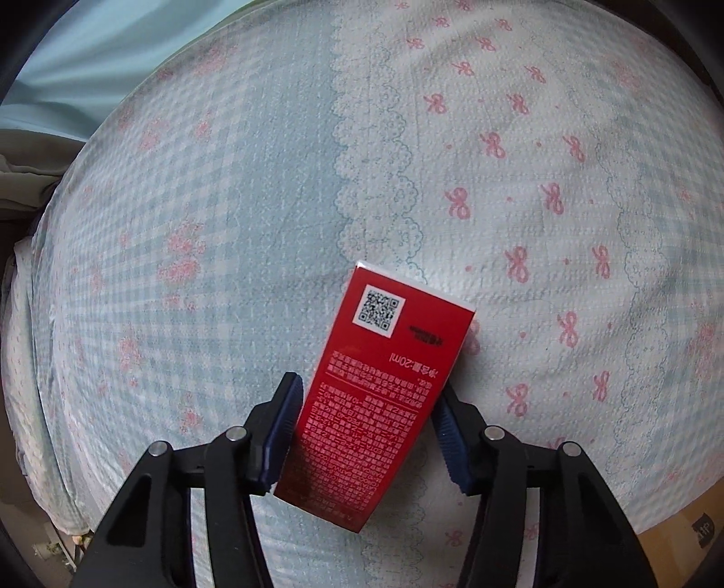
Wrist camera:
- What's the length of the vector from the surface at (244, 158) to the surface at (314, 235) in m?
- 0.072 metres
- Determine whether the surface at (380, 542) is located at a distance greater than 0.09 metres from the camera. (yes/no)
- Yes
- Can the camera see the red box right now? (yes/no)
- Yes
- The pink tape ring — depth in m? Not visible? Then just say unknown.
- unknown
